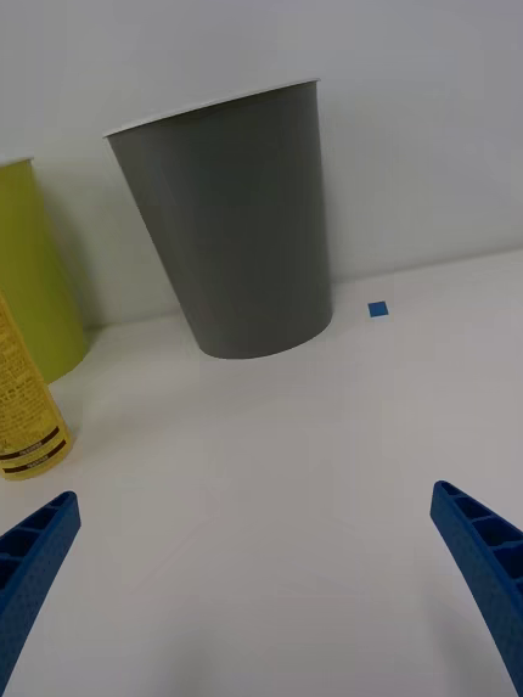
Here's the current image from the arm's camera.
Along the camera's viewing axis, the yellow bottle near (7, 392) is 34.5 centimetres out.
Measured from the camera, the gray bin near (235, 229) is 42.2 centimetres away.
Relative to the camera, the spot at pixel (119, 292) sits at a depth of 64.9 centimetres.
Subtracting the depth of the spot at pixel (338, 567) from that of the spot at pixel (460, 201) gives 33.1 centimetres.
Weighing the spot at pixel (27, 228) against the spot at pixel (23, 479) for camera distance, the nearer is the spot at pixel (23, 479).
